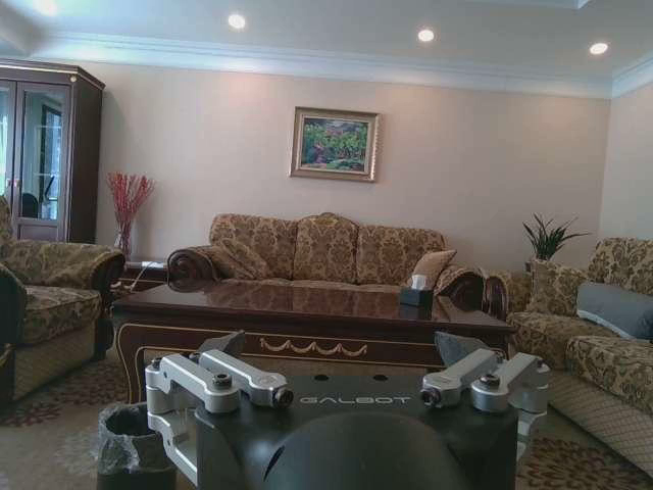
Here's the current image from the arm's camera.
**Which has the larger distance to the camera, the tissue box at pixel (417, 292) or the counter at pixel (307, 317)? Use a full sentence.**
Comparing the counter at pixel (307, 317) and the tissue box at pixel (417, 292), the more distant object is the tissue box.

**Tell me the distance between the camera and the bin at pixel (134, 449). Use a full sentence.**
From the viewpoint of this photo, the bin at pixel (134, 449) is 3.4 feet away.

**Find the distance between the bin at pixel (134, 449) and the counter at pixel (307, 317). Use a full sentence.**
The bin at pixel (134, 449) and the counter at pixel (307, 317) are 2.6 feet apart.

